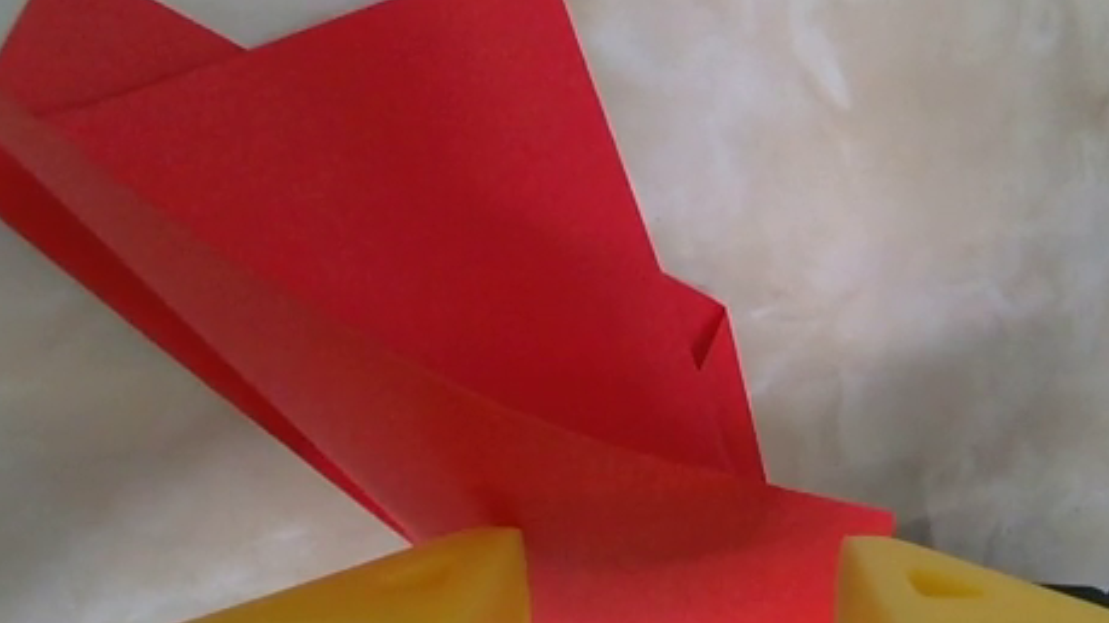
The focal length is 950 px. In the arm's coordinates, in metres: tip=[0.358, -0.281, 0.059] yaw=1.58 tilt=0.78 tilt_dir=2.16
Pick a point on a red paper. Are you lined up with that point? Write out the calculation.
Red paper: pixel (368, 216)
Spot straight below the gripper: (628, 547)
Error right in the image ≈ -0.015 m
Error up in the image ≈ 0.034 m
Image right, in the arm's axes = (cos(yaw), sin(yaw)) = (cos(1.58), sin(1.58)) = (-0.009, 1.000)
Image up, in the arm's axes = (-sin(yaw), cos(yaw)) = (-1.000, -0.009)
Move = error right · image right + error up · image up = -0.015 · (-0.009, 1.000) + 0.034 · (-1.000, -0.009) = (-0.034, -0.015) m
New position = tip + move = (0.358, -0.281) + (-0.034, -0.015) = (0.324, -0.296) m
Distance to move = √((-0.034)² + (-0.015)²) = 0.037 m
Lined up (within 0.02 m)? 0.037 ≥ 0.02, so no
